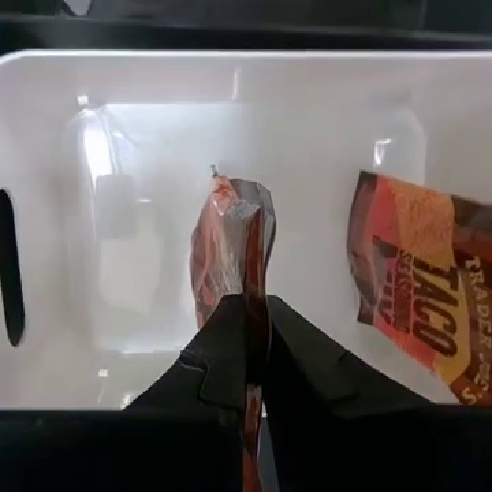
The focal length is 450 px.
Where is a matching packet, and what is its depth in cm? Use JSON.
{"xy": [472, 295], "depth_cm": 13.6}
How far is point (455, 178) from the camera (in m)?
0.200
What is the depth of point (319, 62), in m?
0.135
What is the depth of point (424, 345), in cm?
16.1
